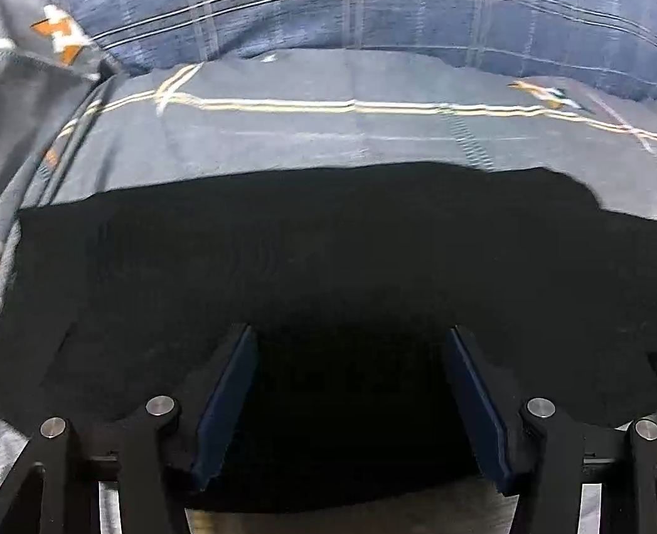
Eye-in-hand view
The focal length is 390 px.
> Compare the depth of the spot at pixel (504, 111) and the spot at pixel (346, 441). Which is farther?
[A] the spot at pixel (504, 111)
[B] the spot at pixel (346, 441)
A
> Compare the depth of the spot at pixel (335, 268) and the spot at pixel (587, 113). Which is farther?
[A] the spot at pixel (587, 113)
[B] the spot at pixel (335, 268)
A
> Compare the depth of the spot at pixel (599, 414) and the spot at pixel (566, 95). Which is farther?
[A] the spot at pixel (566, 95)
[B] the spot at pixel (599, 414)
A
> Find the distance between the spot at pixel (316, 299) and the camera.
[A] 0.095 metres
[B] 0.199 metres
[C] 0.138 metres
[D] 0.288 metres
C
